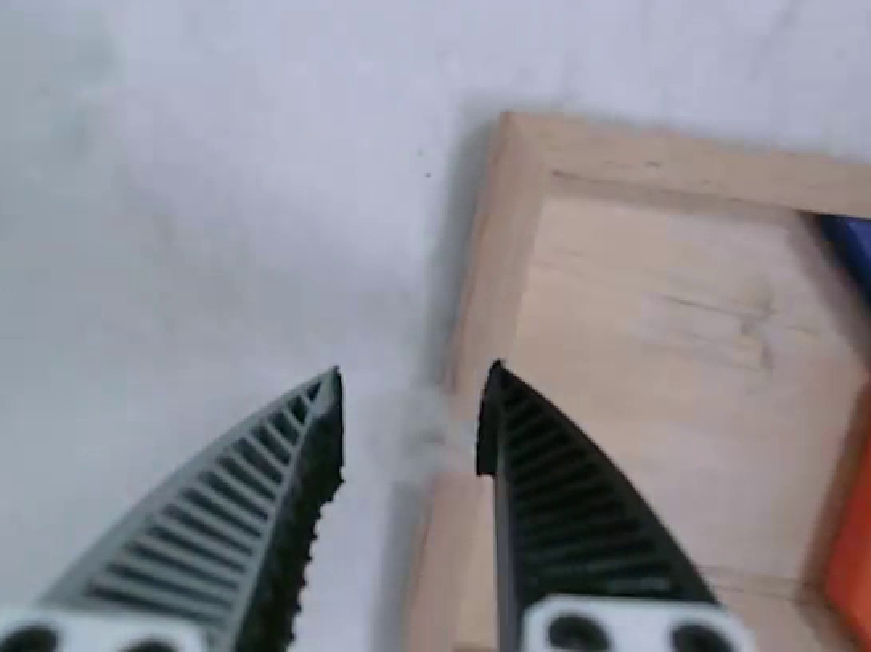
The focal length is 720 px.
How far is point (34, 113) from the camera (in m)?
0.132
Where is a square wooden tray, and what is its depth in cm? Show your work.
Position in the image: (653, 278)
Endpoints: (454, 352), (869, 412)
Apparent size = sqrt((869 - 454)^2 + (412 - 352)^2) = 419 px
Actual size: about 8.1 cm
Depth = focal length * actual size / apparent size = 720 * 8.1 / 419 = 13.9 cm
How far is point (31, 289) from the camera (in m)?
0.138
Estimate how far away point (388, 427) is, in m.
0.143
